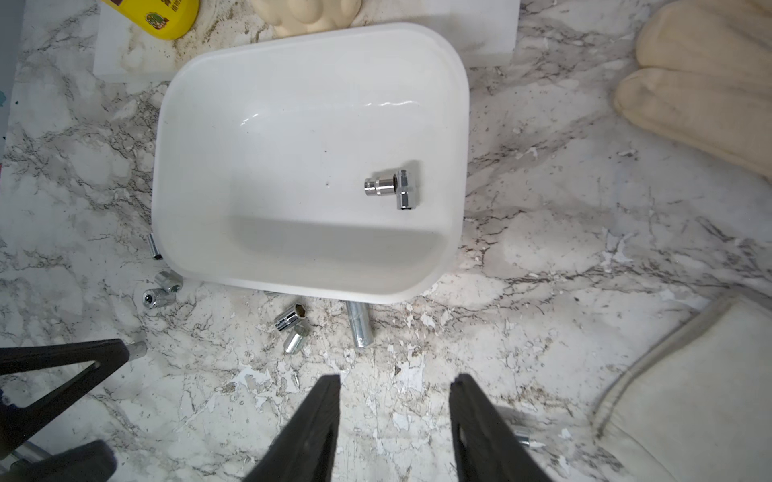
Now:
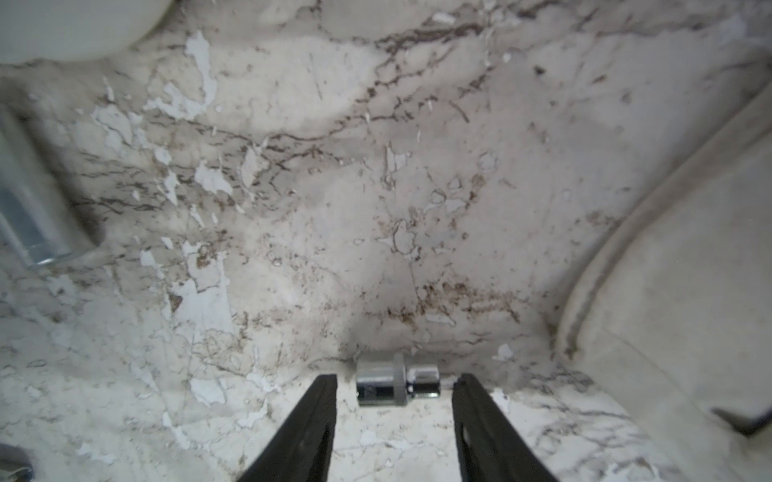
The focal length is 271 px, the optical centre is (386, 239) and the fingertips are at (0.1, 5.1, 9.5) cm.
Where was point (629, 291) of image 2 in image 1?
[634, 410]
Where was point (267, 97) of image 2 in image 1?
[457, 292]
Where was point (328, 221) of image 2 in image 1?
[475, 346]
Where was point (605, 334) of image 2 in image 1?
[622, 432]
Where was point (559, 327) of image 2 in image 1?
[595, 422]
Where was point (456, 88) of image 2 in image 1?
[538, 301]
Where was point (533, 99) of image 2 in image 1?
[574, 309]
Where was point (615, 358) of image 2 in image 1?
[630, 449]
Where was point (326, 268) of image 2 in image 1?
[472, 368]
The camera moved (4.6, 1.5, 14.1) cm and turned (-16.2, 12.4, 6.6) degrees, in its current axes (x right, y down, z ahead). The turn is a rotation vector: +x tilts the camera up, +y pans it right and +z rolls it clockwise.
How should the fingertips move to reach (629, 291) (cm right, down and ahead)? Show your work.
Same point in image 1: (634, 410)
Lens distortion: small
Corrected for the turn = (634, 410) rotated by (16.2, -12.4, -6.6) degrees = (535, 282)
Disparity in x = 535 - 629 = -94 px
Pixels from centre = 535 - 386 = 149 px
Depth = (focal length × move right - pixels from centre × move ahead) / disparity = (271 × 4.6 - 149 × 14.1) / (-94) = (1246.6 - 2100.9) / (-94) = -854.3 / (-94) = 9.1 cm
Right of the camera = (x - centre x) × depth / focal length = (629 - 386) × 9.1 / 271 = 8.2 cm
Down from the camera = (y - centre y) × depth / focal length = (291 - 239) × 9.1 / 271 = 1.7 cm
From the fingertips = (right, down, depth) - fingertips = (8.2, 1.7, 9.1) - (0.1, 5.1, 9.5) = (8.1, -3.4, -0.4) cm
Would closing now pinch that exact spot? no
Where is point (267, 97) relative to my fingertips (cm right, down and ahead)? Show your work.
Same point in image 1: (457, 292)
Lens distortion: small
Corrected for the turn = (457, 292) rotated by (16.2, -12.4, -6.6) degrees = (397, 209)
Disparity in x = 397 - 267 = 130 px
Pixels from centre = 397 - 386 = 11 px
Depth = (focal length × move right - pixels from centre × move ahead) / disparity = (271 × 4.6 - 11 × 14.1) / 130 = (1246.6 - 155.1) / 130 = 1091.5 / 130 = 8.4 cm
Right of the camera ≈ -3.7 cm
Down from the camera ≈ -4.1 cm
From the fingertips = (right, down, depth) - fingertips = (-3.7, -4.1, 8.4) - (0.1, 5.1, 9.5) = (-3.8, -9.2, -1.1) cm
Would closing now pinch that exact spot? no
